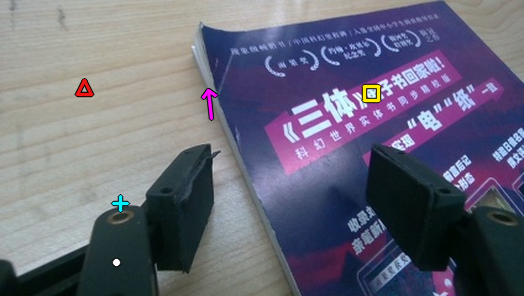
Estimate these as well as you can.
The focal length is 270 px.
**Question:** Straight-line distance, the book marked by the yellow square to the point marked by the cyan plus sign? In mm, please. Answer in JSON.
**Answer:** {"answer_mm": 128}

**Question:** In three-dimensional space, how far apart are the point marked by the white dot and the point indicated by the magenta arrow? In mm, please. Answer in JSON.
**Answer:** {"answer_mm": 95}

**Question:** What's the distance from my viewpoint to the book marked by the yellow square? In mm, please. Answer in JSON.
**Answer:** {"answer_mm": 139}

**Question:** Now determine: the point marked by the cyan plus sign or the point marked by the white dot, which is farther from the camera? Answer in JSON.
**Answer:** {"answer": "point marked by the cyan plus sign"}

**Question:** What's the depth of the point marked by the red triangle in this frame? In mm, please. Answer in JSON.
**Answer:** {"answer_mm": 125}

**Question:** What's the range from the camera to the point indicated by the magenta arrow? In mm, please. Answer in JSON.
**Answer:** {"answer_mm": 132}

